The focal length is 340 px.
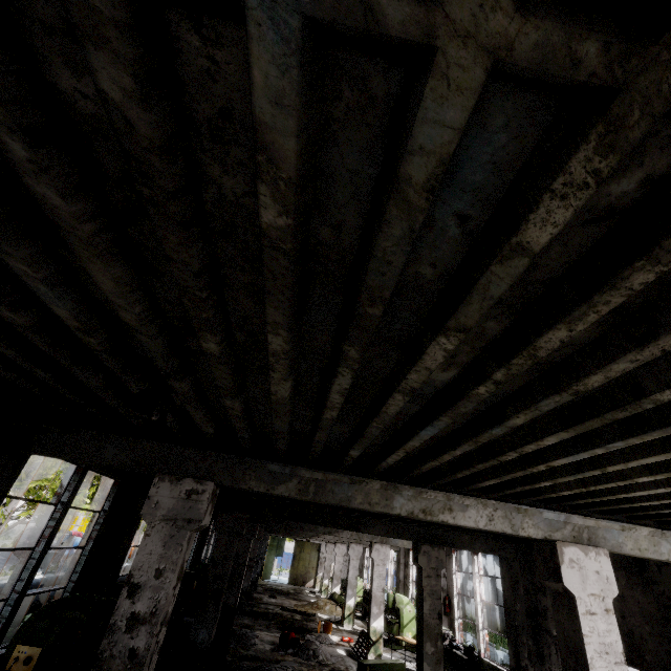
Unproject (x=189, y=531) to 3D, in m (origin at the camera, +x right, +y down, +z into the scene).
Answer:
(-1.96, 2.62, 4.50)

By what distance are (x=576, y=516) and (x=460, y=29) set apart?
21.8 ft

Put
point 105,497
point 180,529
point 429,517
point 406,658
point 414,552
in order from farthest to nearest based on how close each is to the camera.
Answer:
point 406,658
point 414,552
point 105,497
point 429,517
point 180,529

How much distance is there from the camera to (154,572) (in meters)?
4.22

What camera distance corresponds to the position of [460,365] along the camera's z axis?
259cm

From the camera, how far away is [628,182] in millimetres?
1285

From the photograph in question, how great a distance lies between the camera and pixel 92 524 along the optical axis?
8375 mm

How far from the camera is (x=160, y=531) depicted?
175 inches

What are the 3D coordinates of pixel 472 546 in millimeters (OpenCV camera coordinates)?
(4218, 6513, 10344)

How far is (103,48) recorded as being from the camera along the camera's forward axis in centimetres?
101

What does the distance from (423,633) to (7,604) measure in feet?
30.6

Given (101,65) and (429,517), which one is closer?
(101,65)

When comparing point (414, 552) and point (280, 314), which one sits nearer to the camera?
point (280, 314)

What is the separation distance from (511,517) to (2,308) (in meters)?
6.59

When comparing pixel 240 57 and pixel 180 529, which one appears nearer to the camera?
pixel 240 57

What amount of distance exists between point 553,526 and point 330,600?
22.8 meters

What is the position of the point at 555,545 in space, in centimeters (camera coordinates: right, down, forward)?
(332, 317, 507)

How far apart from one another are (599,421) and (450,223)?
232 cm

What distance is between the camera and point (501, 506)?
5.20 m

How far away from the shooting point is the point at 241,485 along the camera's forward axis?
196 inches

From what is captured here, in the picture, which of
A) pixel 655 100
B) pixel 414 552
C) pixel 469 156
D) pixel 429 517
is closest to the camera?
pixel 655 100

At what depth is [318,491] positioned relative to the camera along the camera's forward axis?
5055 millimetres

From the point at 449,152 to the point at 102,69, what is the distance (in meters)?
1.14
